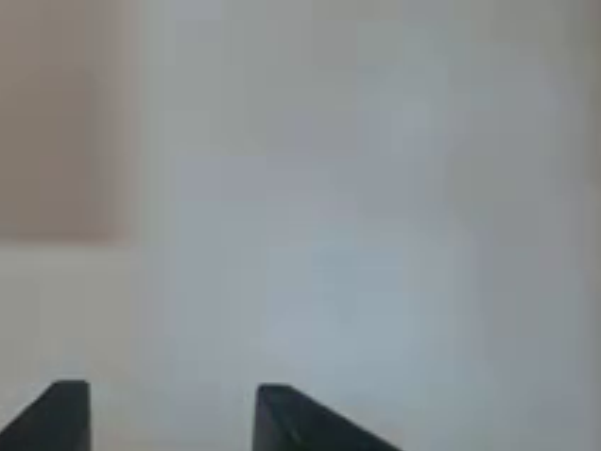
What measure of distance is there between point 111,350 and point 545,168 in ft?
0.282

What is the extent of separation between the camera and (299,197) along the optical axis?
0.549ft

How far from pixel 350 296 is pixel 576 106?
0.186 ft

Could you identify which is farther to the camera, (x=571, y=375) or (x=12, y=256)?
(x=571, y=375)

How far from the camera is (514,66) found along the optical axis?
184 millimetres

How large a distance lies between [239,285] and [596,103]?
0.076 metres

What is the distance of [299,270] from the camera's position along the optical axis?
165mm

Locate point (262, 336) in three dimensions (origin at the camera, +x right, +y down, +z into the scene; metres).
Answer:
(-0.007, 0.019, 0.161)

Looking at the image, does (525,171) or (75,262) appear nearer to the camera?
(75,262)

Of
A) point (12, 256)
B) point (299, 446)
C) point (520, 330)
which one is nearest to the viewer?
point (299, 446)

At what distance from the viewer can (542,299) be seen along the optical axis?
17.7cm

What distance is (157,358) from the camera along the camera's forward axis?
6.10 inches

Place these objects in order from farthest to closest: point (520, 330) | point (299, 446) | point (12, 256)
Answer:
point (520, 330), point (12, 256), point (299, 446)

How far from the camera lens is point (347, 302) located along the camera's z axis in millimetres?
166

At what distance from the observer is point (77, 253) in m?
0.154

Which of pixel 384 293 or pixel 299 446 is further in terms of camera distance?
pixel 384 293

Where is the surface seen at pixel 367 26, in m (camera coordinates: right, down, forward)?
(0.011, -0.036, 0.177)

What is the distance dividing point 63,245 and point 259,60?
0.160 ft

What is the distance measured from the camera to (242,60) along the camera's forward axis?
169mm

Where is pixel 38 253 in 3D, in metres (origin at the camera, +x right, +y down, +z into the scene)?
(-0.045, 0.005, 0.152)

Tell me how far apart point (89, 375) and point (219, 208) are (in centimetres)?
3.7

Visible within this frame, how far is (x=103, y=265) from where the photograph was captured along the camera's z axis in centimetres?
15.5

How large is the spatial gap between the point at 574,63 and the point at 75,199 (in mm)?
96
